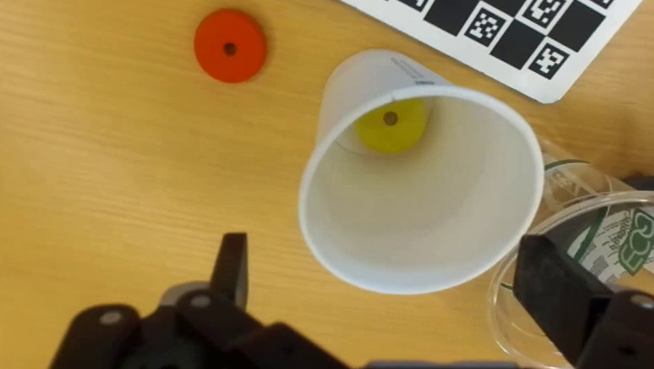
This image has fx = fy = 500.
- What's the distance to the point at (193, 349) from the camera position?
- Approx. 10.9 cm
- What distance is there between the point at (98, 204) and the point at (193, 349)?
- Approx. 22.6 cm
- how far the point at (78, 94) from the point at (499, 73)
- Approx. 22.7 cm
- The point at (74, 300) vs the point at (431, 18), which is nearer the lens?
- The point at (431, 18)
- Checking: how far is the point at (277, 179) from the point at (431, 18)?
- Approx. 12.4 cm
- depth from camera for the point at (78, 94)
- Approx. 26.7 cm
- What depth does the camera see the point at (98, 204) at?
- Approx. 30.2 cm
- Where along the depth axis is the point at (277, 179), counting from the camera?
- Approx. 30.2 cm
